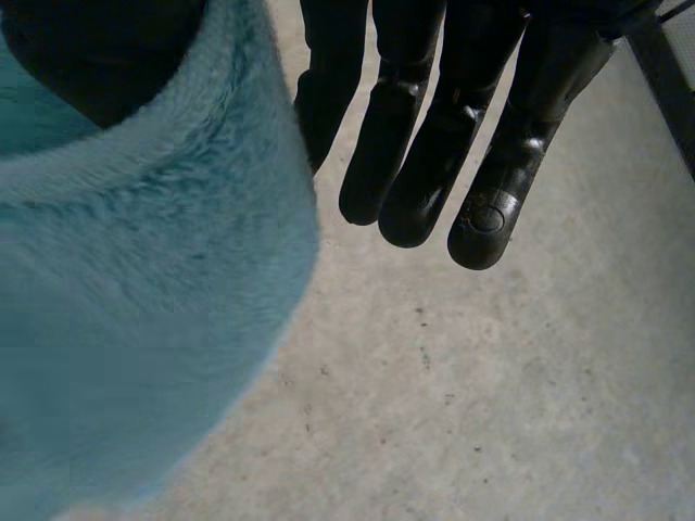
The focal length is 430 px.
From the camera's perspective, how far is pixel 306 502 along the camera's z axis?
0.568m

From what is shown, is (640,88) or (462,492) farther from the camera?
(640,88)

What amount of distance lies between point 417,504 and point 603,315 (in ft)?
1.792

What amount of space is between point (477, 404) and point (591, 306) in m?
0.351

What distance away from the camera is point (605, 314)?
2.876 ft

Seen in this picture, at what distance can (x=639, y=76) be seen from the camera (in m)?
1.065

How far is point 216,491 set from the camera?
52.5cm

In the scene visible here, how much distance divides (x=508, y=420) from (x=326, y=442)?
33.8cm

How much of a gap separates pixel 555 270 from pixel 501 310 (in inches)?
6.61

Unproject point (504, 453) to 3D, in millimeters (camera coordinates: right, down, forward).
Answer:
(271, 331, 715)

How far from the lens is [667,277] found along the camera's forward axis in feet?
3.233

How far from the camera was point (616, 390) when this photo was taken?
2.801ft

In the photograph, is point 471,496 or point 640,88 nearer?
point 471,496

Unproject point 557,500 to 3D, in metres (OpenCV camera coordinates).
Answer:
(0.376, 0.430, 0.745)

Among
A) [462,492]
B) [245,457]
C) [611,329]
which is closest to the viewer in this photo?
[245,457]

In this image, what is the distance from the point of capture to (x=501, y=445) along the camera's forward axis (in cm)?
71.6

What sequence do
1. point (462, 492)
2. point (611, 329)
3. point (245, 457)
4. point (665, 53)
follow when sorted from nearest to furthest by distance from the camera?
point (245, 457), point (462, 492), point (611, 329), point (665, 53)

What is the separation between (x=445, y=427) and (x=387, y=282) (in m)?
0.248

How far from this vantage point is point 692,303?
3.312ft

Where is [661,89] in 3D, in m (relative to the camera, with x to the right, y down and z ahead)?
(0.822, -0.433, 1.095)

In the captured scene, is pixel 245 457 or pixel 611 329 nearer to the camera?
pixel 245 457

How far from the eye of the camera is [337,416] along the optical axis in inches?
23.85

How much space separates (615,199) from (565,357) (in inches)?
15.62
